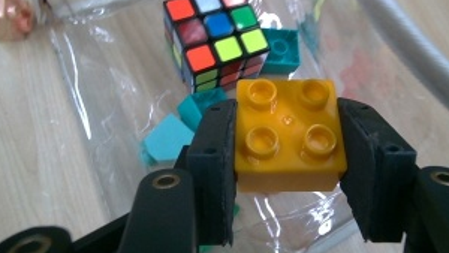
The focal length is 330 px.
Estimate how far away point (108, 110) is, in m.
0.24
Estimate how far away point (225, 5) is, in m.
0.22
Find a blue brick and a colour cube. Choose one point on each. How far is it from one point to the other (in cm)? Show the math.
Blue brick: pixel (171, 135), depth ≈ 21.1 cm
Colour cube: pixel (214, 36), depth ≈ 21.0 cm
Offset across the image ≈ 7.0 cm
Depth offset = 21.1 − 21.0 = 0.1 cm
Distance = √(offset across the image² + depth offset²) = √(7.0² + 0.1²) = 7.0 cm
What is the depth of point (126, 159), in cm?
23.1
